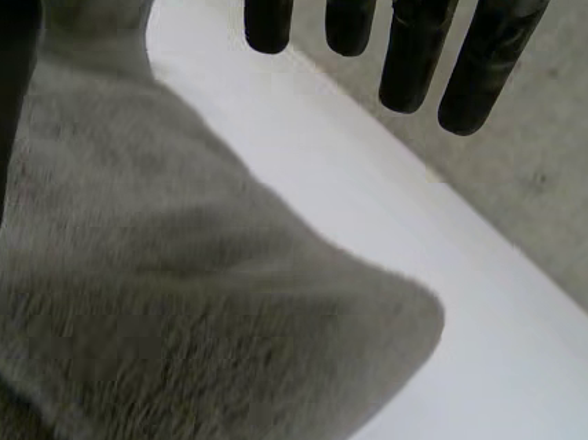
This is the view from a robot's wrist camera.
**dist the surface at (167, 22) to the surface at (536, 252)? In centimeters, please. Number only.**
49

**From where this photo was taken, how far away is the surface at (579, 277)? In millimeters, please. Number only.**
645

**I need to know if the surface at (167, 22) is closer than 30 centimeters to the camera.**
no

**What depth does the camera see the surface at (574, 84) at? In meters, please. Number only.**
0.63

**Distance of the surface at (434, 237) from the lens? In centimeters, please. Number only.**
54

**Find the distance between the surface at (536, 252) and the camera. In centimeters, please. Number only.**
67

